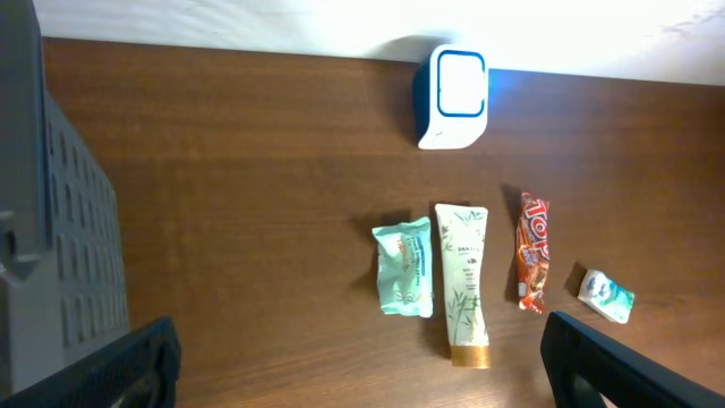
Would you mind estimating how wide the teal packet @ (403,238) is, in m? 0.066
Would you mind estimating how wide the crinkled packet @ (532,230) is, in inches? 1.7
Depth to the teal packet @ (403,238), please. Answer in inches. 18.2
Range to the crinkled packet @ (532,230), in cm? 54.3
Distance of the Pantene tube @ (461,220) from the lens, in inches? 20.2
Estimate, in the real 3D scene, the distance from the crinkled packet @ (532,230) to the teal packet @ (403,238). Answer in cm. 21.6
